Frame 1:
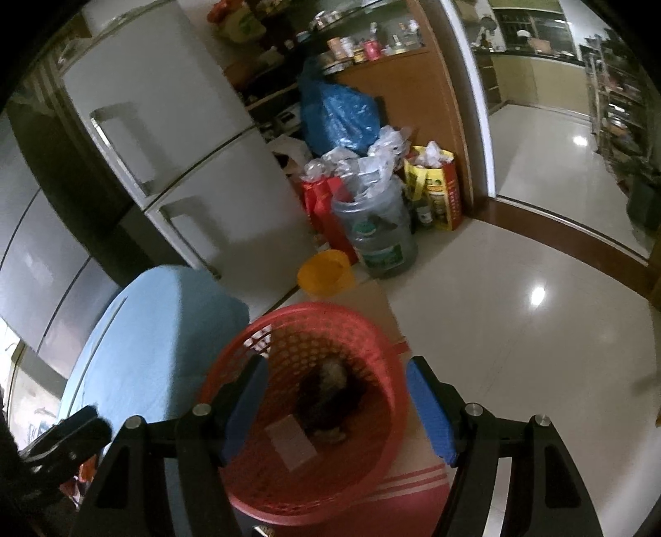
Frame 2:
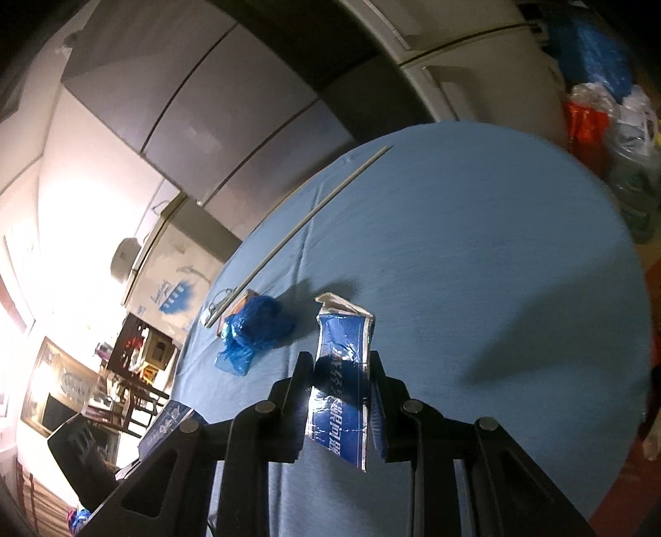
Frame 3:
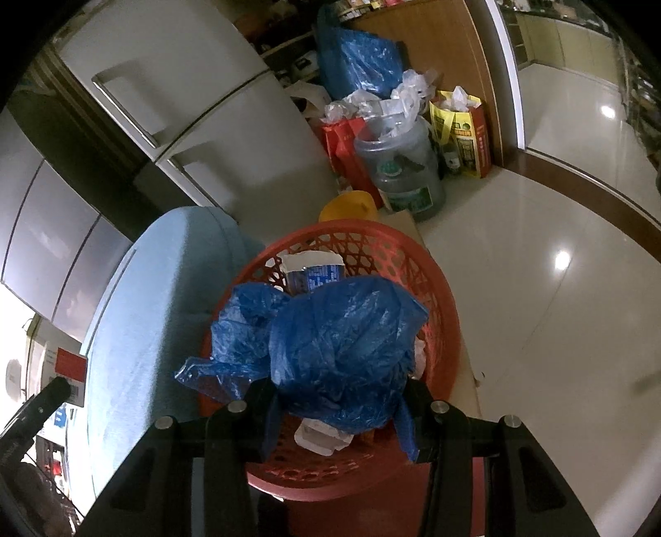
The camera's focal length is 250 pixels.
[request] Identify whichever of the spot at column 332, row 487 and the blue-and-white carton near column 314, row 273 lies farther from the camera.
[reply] blue-and-white carton near column 314, row 273
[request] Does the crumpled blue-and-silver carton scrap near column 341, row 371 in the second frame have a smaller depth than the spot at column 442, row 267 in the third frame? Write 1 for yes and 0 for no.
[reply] 1
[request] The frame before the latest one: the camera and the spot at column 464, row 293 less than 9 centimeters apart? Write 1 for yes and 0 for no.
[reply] 0
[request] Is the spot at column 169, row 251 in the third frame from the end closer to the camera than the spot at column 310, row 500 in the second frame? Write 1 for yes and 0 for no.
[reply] 0
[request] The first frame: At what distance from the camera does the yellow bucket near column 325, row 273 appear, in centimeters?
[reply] 90.5
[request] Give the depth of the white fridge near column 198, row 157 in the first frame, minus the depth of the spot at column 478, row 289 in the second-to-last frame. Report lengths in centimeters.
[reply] 49.9
